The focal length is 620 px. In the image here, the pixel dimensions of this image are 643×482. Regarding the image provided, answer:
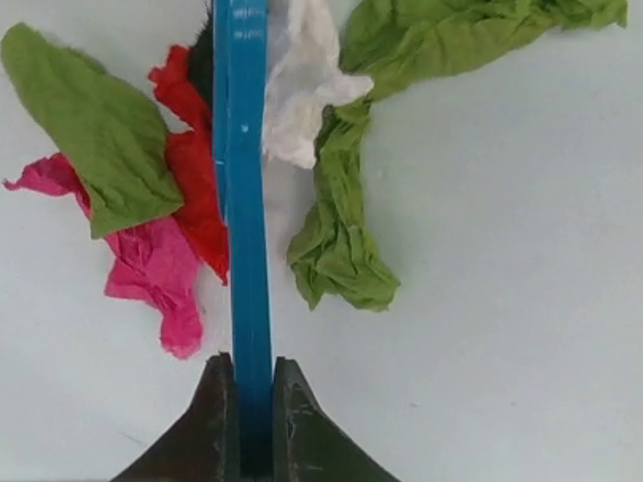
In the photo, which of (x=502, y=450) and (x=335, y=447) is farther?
(x=502, y=450)

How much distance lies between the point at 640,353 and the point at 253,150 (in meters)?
0.146

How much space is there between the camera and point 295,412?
0.332ft

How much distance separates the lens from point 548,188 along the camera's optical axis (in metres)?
0.193

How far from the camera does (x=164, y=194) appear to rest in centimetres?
23.8

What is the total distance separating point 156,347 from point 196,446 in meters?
0.224

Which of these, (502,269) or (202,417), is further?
(502,269)

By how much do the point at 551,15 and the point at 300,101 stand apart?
0.244 ft

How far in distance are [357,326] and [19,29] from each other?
0.586ft

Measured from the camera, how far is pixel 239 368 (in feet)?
0.401

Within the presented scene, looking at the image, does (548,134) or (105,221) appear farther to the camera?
(105,221)

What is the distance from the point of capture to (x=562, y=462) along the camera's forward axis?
9.16 inches

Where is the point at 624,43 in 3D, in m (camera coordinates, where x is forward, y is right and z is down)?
(0.170, 0.078, -0.051)

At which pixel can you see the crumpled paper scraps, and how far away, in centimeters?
(107, 137), 23.2 centimeters

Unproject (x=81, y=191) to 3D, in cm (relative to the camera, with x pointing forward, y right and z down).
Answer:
(25.1, -9.9, -2.0)

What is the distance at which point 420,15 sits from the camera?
180mm

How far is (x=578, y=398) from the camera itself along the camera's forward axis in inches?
8.61

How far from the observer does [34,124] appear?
271mm
